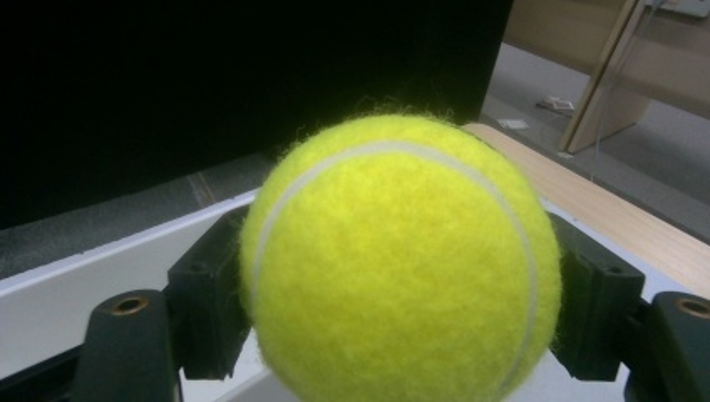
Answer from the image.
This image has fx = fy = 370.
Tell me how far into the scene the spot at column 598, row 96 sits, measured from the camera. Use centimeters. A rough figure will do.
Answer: About 140 centimeters.
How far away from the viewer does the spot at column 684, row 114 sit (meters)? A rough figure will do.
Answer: It's about 1.85 meters away.
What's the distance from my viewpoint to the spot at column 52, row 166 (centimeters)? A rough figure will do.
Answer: Around 98 centimeters.
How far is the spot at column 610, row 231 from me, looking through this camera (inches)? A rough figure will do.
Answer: Depth: 14 inches.
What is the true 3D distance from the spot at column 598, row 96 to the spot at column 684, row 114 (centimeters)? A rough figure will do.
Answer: approx 86 centimeters
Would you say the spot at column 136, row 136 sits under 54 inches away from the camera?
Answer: yes
